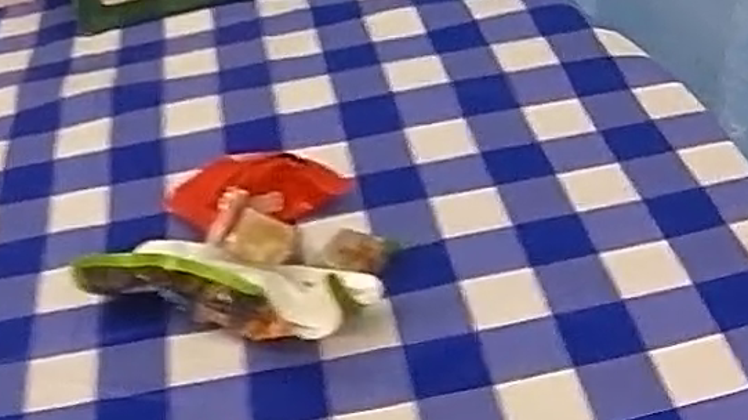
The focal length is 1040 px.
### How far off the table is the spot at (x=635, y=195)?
around 0.0 inches

